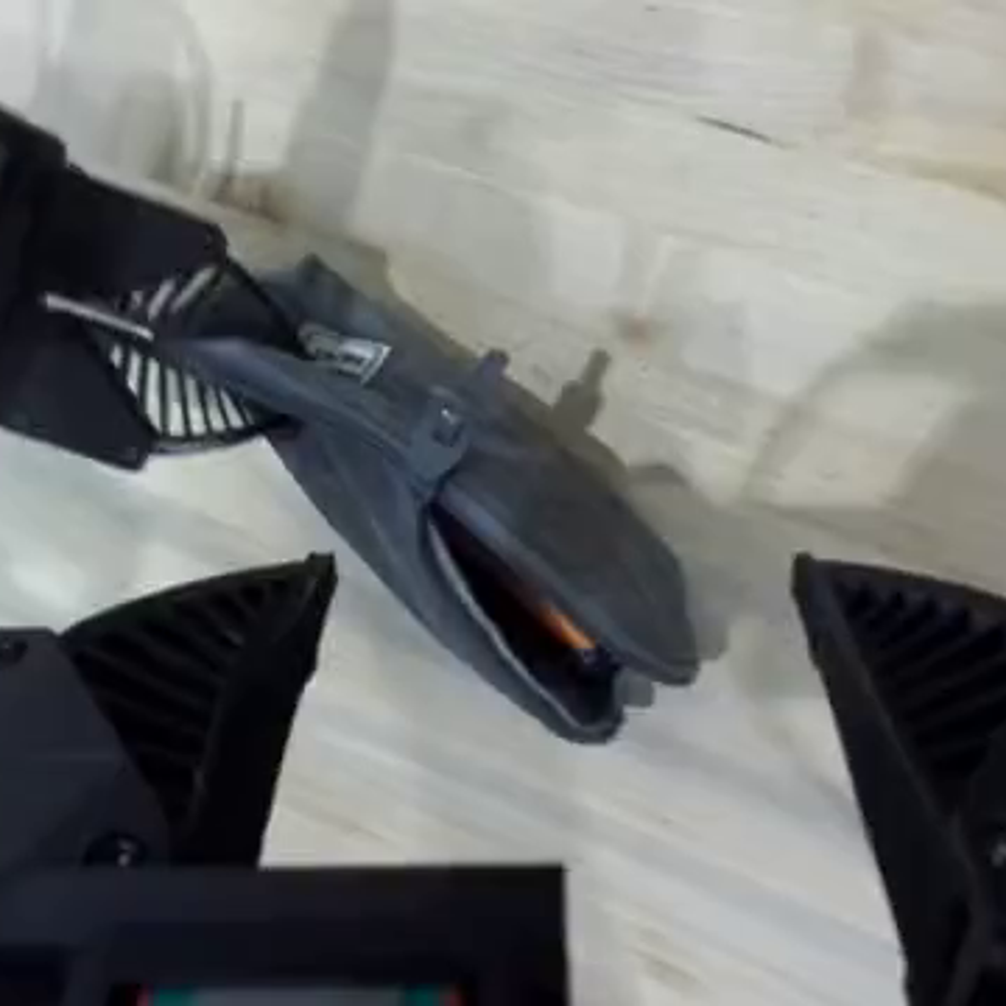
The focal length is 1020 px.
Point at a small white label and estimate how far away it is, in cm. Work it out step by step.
Position in the image: (345, 353)
Opposite edges: (299, 342), (379, 365)
Size in the image = sqrt((379 - 299)^2 + (365 - 342)^2) = 83 px
Actual size: about 3.0 cm
Distance = focal length * actual size / size in the image = 1020 * 3.0 / 83 = 36.9 cm
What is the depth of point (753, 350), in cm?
39.8
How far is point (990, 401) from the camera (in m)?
0.376
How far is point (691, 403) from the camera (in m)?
0.407
